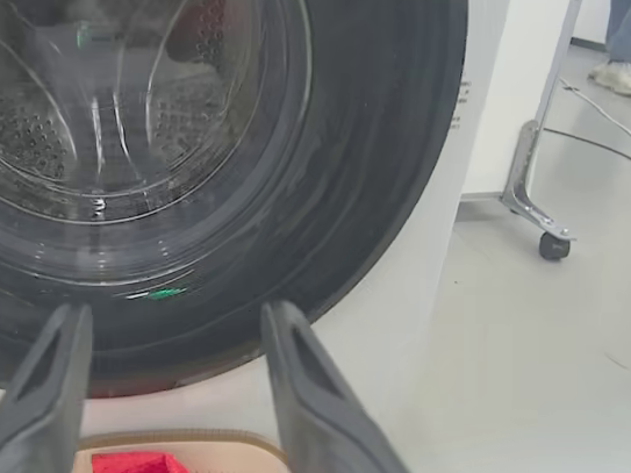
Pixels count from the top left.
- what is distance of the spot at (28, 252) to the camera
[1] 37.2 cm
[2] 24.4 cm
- [1]
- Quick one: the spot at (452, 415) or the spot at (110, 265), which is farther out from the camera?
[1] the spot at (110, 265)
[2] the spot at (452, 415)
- [2]
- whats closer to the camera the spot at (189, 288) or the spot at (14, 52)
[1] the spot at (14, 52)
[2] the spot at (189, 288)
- [1]
